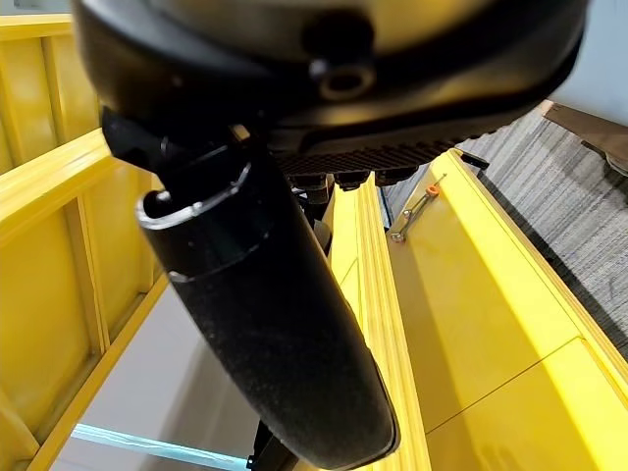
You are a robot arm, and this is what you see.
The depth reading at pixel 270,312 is 2.6 in.
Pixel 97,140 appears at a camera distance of 14.4 in.
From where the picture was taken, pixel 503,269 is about 26.3 in away.
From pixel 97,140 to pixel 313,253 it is 16.5 in.
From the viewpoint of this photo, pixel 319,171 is 3.1 in away.
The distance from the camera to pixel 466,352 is 27.2 in.
